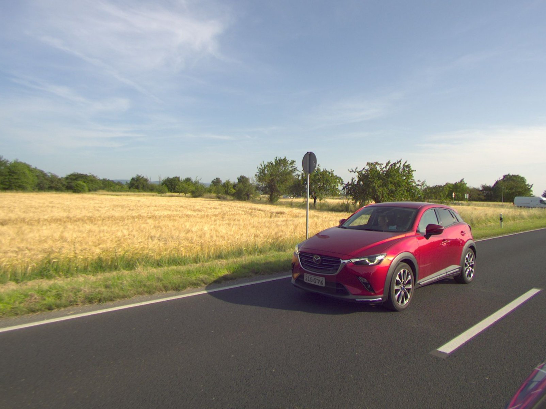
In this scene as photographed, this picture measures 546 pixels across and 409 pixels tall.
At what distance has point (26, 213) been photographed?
19.2 metres

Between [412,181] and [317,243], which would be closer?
[317,243]

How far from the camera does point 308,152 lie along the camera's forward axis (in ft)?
31.2

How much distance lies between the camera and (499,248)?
36.3ft

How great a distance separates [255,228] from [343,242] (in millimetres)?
9233

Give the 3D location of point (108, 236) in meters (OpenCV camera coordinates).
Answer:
(-5.10, 0.96, 10.53)

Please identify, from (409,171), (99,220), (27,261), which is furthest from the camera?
(409,171)

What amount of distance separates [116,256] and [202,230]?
3880mm

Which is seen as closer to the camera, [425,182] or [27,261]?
[27,261]

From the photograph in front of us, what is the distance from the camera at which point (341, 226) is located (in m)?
6.05

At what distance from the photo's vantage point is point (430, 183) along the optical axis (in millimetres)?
35024

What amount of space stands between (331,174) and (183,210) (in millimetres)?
22019

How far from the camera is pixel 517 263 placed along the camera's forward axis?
8.21 meters

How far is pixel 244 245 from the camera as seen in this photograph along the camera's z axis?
11.2m

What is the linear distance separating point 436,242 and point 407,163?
31327mm

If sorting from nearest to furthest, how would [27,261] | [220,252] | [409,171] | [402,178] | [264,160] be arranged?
[27,261] → [220,252] → [402,178] → [409,171] → [264,160]

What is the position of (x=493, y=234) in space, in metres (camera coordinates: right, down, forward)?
(10.30, 1.33, 15.78)

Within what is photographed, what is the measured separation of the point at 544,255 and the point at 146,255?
36.7ft

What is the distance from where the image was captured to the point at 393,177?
32.6 meters

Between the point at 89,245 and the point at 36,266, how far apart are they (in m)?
1.52

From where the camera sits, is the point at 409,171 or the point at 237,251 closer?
the point at 237,251

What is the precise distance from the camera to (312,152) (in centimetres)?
947

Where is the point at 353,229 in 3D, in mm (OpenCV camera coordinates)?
(1327, 402, 5616)
